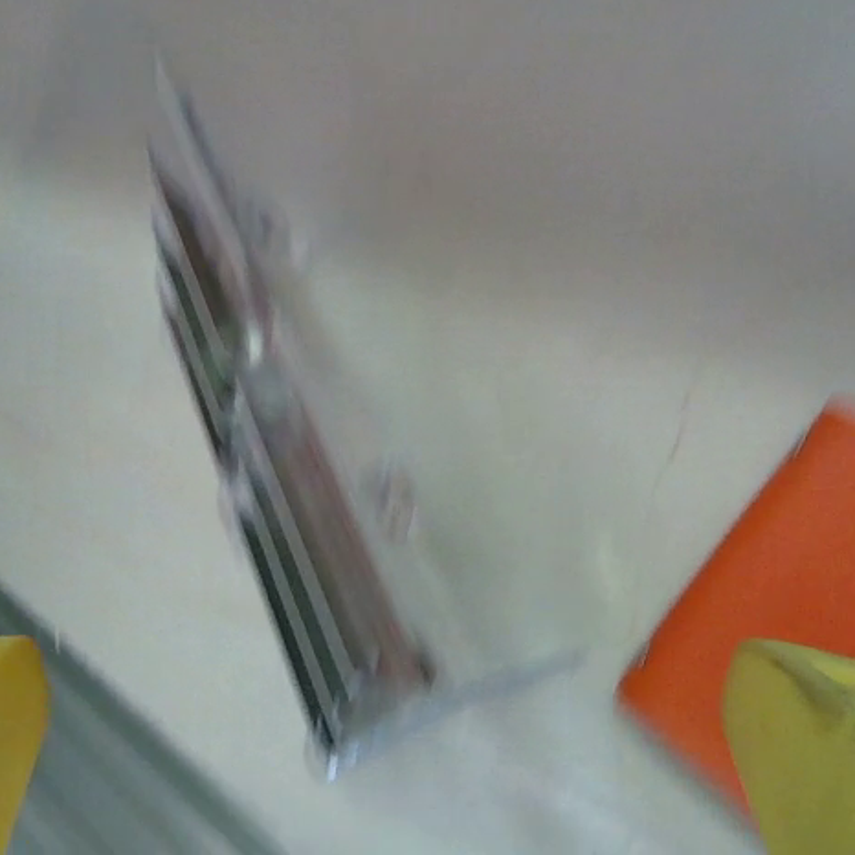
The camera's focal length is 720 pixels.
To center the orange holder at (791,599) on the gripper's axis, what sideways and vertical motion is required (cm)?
Right by 11 centimeters; down by 5 centimeters
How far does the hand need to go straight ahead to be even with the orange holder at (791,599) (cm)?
8 centimeters
